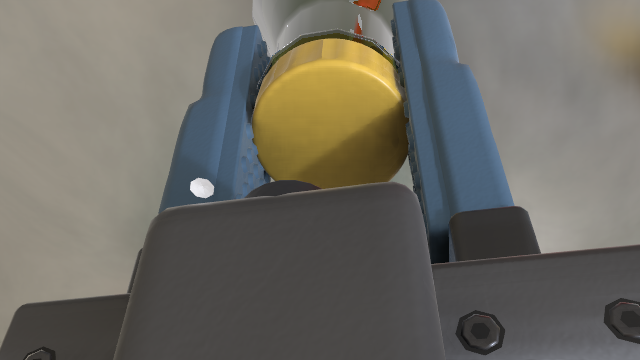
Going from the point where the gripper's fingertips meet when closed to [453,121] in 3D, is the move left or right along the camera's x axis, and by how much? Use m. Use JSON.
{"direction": "right", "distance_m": 0.019}

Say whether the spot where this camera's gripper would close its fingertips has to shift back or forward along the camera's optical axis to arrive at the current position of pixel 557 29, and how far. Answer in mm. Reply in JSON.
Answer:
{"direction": "forward", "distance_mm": 184}

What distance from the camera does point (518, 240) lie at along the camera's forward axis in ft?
0.228

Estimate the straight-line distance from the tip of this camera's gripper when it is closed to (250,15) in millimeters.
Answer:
202

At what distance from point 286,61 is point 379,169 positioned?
0.026 m

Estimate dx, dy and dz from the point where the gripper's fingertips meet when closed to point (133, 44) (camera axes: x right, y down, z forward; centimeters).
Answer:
(-11.2, -5.0, 20.0)

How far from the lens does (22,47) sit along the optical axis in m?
0.329

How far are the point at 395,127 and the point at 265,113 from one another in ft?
0.077

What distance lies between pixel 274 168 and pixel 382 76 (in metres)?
0.027

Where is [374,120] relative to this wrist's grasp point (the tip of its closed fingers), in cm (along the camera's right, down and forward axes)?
(0.7, 1.9, -2.6)

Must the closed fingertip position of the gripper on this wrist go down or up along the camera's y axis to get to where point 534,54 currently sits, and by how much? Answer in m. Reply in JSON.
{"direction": "up", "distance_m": 0.042}

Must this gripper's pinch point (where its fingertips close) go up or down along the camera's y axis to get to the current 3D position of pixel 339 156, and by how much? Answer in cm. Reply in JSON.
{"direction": "down", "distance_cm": 2.6}

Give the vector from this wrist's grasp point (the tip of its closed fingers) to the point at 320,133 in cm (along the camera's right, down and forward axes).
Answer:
(-0.2, 2.2, -2.4)

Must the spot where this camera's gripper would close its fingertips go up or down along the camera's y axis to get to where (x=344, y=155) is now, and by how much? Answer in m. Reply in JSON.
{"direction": "down", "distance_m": 0.026}

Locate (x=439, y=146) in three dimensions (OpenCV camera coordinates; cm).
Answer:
(1.8, -0.5, 8.4)

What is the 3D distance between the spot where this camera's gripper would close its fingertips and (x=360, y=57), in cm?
2.9

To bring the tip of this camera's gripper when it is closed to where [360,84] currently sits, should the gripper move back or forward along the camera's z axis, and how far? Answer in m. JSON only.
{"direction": "back", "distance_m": 0.030}

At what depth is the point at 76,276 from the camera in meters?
0.430

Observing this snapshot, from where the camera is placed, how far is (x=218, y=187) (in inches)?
3.48

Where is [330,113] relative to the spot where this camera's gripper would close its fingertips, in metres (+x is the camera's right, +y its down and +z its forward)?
(-0.001, 0.018, -0.026)
